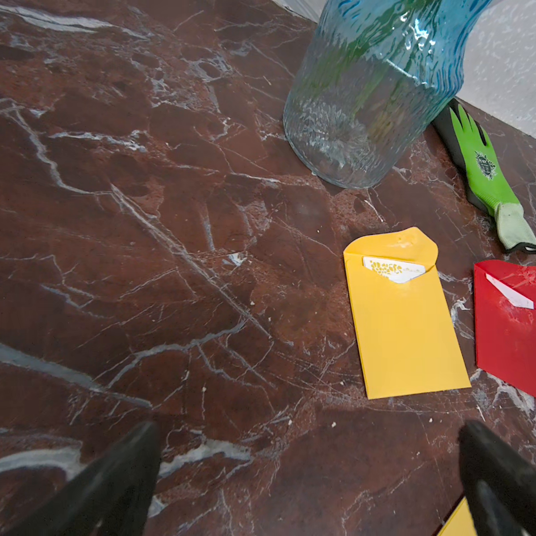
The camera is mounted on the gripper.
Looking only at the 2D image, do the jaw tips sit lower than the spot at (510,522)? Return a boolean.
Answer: False.
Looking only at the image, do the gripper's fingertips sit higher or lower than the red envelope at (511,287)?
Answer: In the image, the gripper's fingertips appear lower than the red envelope at (511,287).
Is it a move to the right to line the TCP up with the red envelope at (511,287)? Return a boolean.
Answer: true
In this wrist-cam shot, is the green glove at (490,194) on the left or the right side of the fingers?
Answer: Aligning the TCP with the green glove at (490,194) requires a shift to the right.
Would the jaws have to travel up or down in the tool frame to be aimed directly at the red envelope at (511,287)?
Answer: In the end effector's frame, pointing straight at the red envelope at (511,287) requires the gripper to move down.
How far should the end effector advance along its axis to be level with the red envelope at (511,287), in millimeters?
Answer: In the gripper's forward direction, the gap from the tips to the red envelope at (511,287) measures 232 millimeters.
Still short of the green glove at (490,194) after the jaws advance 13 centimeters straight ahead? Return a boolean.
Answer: true
